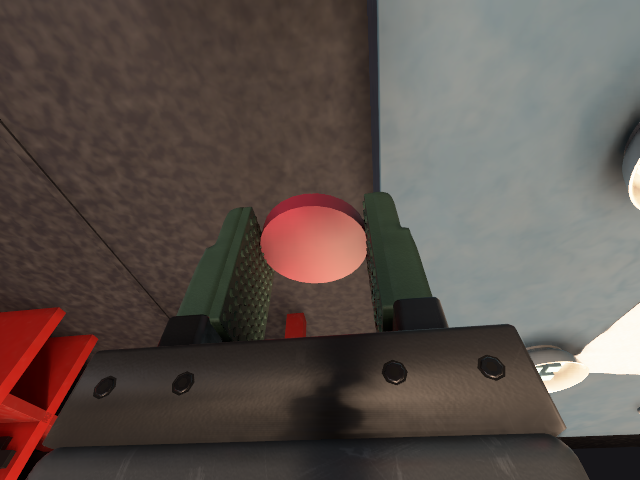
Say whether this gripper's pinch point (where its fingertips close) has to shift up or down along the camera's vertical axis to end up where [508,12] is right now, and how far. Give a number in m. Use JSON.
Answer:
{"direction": "up", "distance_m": 0.144}

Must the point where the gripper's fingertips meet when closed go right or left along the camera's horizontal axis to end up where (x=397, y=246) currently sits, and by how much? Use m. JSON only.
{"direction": "right", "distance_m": 0.026}

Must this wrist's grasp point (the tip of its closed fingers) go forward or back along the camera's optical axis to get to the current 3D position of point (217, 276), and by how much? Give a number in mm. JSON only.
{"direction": "back", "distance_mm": 38}

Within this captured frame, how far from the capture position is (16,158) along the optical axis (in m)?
1.124

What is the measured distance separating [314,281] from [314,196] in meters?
0.043

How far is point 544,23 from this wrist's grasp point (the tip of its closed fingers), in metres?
0.216

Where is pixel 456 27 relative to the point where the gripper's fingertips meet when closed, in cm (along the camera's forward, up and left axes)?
(7.1, 13.8, -9.3)

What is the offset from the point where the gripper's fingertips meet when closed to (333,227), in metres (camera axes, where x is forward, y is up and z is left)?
(-0.014, 0.003, -0.008)

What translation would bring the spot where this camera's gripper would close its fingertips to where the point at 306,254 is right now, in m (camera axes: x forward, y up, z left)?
(-0.003, -0.008, 0.003)

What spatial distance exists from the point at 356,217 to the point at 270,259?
1.61 inches

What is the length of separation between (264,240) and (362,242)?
0.039 m

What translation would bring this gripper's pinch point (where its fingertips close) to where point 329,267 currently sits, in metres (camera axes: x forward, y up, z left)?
(0.002, -0.014, -0.007)

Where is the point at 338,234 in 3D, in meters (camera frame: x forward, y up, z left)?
(0.120, 0.002, -0.007)

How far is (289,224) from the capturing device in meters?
0.117

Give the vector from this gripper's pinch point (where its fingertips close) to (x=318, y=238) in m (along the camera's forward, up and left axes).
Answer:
(-0.010, -0.001, -0.002)

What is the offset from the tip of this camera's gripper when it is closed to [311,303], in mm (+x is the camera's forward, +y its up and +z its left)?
(1597, -360, 46)

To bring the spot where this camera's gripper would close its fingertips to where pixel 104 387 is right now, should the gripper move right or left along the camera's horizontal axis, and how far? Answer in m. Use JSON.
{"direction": "left", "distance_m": 0.043}

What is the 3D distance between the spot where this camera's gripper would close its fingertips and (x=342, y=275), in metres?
0.023

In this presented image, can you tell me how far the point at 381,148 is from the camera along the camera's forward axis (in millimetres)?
261

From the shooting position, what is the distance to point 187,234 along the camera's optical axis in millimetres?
1376
